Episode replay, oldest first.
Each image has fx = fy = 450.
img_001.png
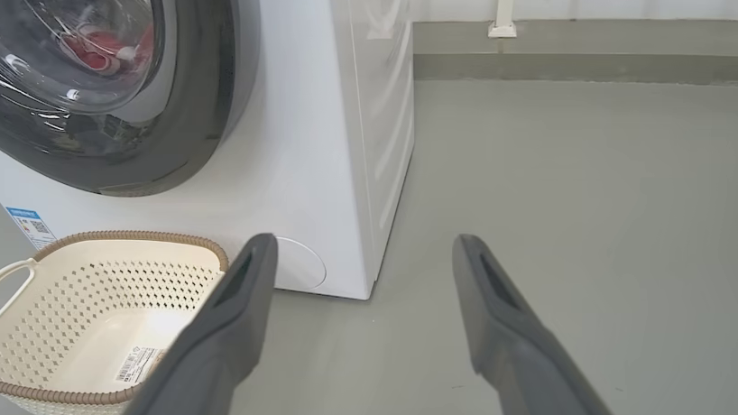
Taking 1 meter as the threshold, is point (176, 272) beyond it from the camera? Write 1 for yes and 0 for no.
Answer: 0
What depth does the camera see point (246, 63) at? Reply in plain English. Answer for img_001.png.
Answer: 0.37 meters, roughly.
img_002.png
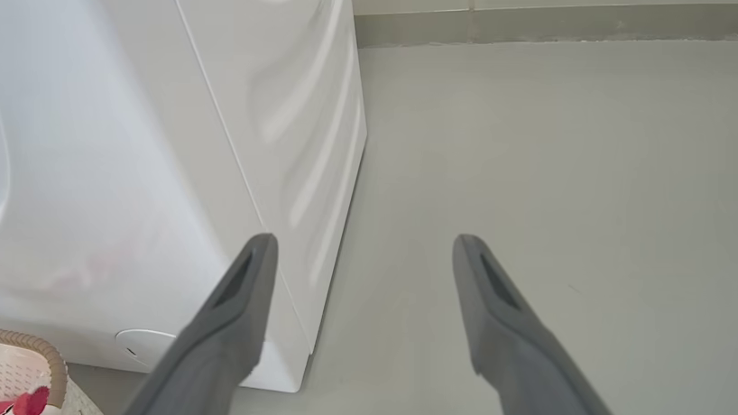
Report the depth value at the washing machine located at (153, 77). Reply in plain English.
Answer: 0.19 meters or so.
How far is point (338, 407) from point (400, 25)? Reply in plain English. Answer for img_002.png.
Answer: Approximately 0.69 meters.
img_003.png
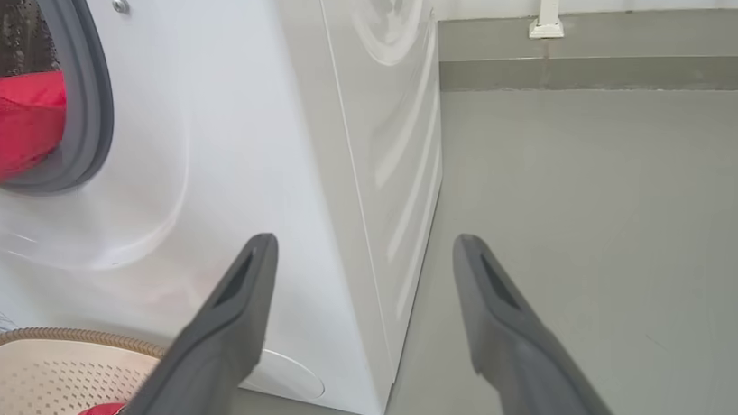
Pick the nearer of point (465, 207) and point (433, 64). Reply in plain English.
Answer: It looks like point (433, 64) is nearer.
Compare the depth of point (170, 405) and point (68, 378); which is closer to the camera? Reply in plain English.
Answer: Point (170, 405), I think.
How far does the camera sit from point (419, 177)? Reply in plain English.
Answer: Estimated at 0.52 meters.
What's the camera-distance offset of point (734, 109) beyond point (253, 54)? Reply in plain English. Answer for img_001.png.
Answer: It's 0.50 meters farther away.
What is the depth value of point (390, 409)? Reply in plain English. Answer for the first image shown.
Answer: Estimated at 0.50 meters.
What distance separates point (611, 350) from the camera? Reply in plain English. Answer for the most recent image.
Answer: Approximately 0.49 meters.
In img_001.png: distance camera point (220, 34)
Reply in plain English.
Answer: 0.34 meters.
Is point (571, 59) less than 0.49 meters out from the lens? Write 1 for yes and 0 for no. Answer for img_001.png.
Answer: 0
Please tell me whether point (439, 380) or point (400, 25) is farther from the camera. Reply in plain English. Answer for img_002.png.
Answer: Looks like point (400, 25).
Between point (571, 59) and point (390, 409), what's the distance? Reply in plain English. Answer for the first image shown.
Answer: 0.87 meters
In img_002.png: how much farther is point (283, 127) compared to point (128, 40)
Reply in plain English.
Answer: Depth difference is 0.17 meters.
